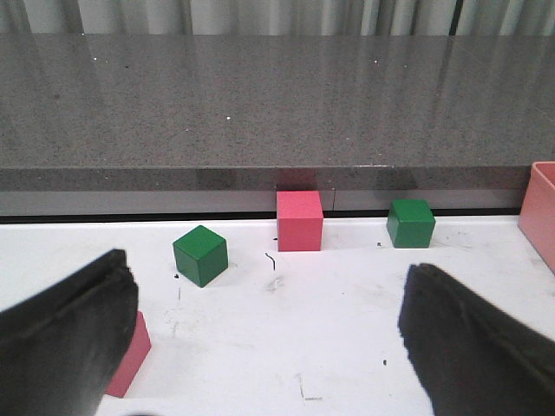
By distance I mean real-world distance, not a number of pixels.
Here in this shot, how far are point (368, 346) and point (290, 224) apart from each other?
17.4cm

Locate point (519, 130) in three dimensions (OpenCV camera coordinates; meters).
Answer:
(0.382, -0.092, 0.678)

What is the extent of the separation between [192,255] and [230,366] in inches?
5.28

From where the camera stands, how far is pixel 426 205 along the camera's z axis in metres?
0.590

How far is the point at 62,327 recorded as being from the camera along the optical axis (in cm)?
8.0

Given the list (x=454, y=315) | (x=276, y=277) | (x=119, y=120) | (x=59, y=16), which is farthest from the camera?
(x=59, y=16)

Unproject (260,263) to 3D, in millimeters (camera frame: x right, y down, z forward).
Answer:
(-24, 99, 569)

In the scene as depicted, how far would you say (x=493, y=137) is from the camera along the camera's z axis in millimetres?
658

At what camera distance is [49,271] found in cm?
55.5

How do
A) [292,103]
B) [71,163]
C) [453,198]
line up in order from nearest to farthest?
1. [71,163]
2. [453,198]
3. [292,103]

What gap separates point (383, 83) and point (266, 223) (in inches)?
15.68

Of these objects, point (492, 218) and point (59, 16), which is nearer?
point (492, 218)

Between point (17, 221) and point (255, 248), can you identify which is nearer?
point (255, 248)

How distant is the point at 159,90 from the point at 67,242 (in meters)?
0.334

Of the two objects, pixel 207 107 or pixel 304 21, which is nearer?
pixel 207 107

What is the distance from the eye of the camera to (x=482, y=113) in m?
0.732

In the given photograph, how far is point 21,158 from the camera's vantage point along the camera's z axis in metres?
0.599

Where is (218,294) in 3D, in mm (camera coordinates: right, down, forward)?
(-74, 130, 524)

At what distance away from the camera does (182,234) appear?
2.011ft

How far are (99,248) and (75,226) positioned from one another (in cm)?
6.8

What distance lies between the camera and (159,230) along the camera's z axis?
2.041 feet

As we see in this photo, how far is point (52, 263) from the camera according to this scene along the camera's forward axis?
566 millimetres

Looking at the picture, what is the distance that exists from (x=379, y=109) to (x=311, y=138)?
0.162 metres
